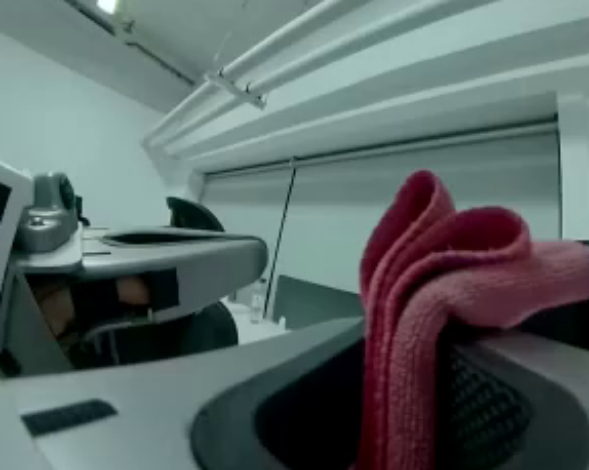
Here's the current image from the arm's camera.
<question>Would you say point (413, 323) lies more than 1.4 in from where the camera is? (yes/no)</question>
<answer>yes</answer>
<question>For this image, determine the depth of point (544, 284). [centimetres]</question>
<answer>7.6 cm</answer>
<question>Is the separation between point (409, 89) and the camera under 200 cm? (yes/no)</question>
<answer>yes</answer>
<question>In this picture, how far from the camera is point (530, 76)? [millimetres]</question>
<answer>809 mm</answer>
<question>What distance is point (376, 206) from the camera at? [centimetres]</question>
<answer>158.7 cm</answer>
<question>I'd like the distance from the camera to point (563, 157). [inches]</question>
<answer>27.7 in</answer>
